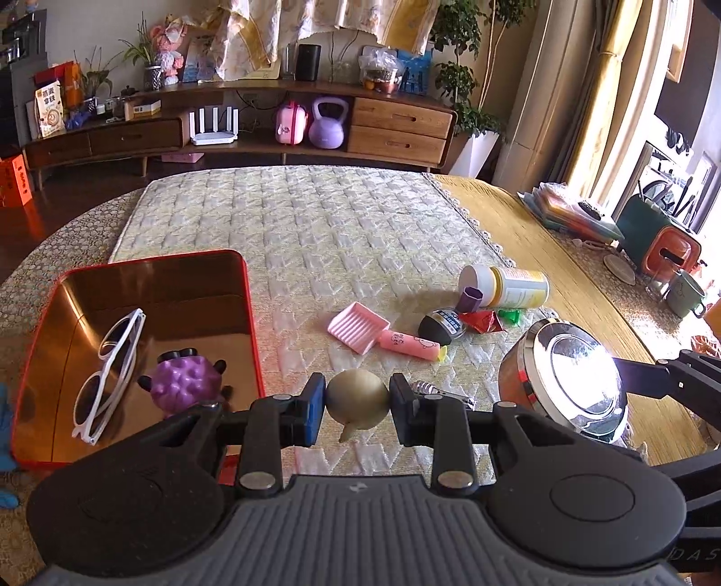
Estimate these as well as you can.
Operator: Range to pixel (435, 95)? Answer in a sentence.
Robot: The z-distance from the camera to pixel (435, 95) is 162.4 cm.
Operator: Range to the bumpy purple toy seen at (185, 388)? Answer in a sentence.
Robot: The z-distance from the camera to the bumpy purple toy seen at (185, 388) is 18.9 cm.
Operator: Range to pixel (578, 284)? Answer in a sentence.
Robot: The z-distance from the camera to pixel (578, 284) is 45.1 cm.
Operator: Range to the white pill bottle seen at (507, 286)? Answer in a sentence.
Robot: The z-distance from the camera to the white pill bottle seen at (507, 286) is 33.9 cm.
